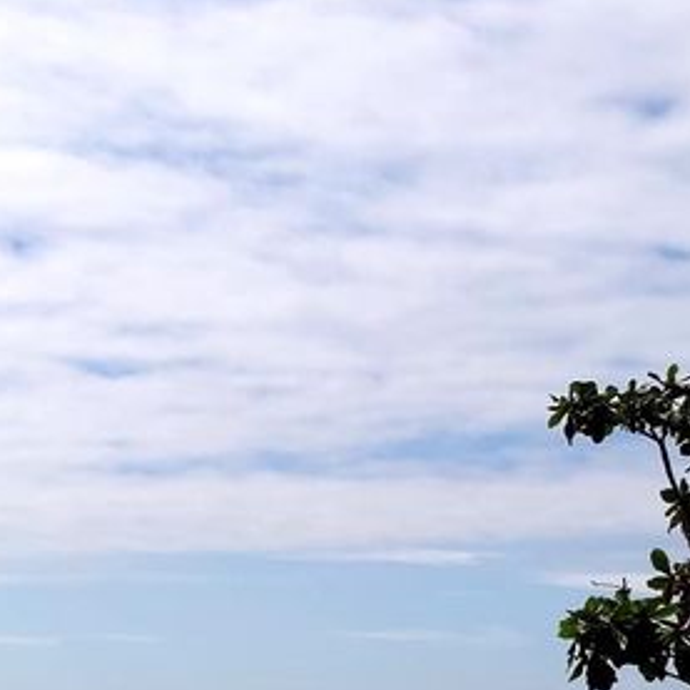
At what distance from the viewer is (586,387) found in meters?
17.9

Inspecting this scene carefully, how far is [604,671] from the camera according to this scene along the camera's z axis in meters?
16.0

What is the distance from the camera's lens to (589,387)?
58.7 ft

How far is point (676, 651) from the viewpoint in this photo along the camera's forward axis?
54.6 feet
